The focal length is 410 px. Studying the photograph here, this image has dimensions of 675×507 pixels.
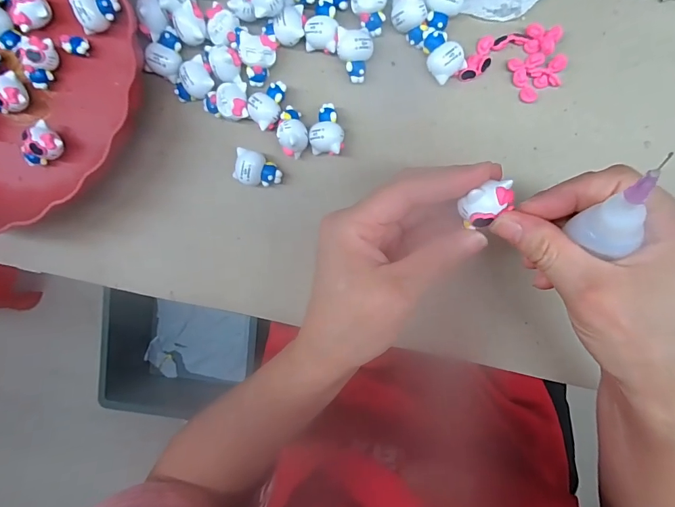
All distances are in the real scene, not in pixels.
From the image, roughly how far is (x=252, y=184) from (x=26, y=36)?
0.211 meters

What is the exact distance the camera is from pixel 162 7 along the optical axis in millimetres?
296

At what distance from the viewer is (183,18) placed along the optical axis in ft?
0.947

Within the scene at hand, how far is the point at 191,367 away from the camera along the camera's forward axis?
1.138m

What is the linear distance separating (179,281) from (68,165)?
135mm

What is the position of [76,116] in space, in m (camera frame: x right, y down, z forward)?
(-0.209, -0.110, 0.340)

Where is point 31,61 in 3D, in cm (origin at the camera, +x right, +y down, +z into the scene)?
(-22.6, -14.2, 31.5)

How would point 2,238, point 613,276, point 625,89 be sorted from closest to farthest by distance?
point 613,276, point 625,89, point 2,238

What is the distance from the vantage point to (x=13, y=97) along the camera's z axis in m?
0.322

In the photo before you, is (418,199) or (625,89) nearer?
(418,199)

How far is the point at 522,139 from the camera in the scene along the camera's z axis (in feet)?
0.939

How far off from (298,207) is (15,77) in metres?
0.238

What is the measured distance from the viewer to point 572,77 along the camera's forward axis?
27.3 cm

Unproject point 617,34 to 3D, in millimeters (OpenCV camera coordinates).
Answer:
(192, -150, 270)

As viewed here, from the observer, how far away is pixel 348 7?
0.293 m

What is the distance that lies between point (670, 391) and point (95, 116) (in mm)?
417

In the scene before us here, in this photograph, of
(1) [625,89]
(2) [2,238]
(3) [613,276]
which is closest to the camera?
(3) [613,276]

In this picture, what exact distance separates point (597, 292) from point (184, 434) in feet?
0.953

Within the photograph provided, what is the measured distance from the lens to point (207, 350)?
1.165 m

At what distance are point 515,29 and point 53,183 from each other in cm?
37.0

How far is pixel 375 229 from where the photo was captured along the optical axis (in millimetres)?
203

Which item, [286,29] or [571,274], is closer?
[571,274]

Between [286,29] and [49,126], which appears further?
[49,126]
